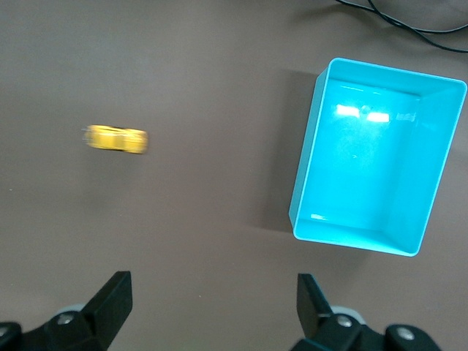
[request] Sideways distance, fingertips to the yellow beetle car? In millimeters, please. No need to be exact.
[reply] 235 mm left
[request] After going 200 mm forward, am I still short of the yellow beetle car? (yes/no)
[reply] Yes
[request] To get the yellow beetle car straight ahead of the gripper, up or down in its camera view?
[reply] Up
